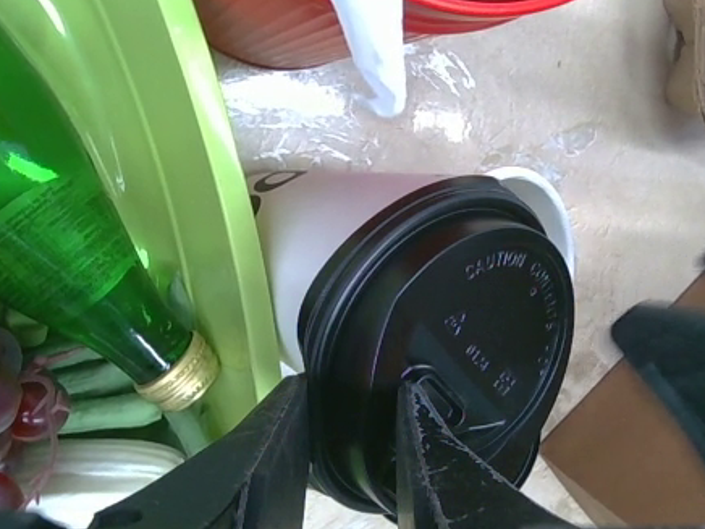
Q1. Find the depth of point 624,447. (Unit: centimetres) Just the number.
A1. 30.2

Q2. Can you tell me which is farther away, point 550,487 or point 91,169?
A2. point 550,487

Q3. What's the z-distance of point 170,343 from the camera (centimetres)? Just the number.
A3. 21.8

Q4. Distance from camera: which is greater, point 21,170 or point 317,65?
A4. point 317,65

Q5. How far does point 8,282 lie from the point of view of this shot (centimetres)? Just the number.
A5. 18.8

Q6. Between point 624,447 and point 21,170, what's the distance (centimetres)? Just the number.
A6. 28.3

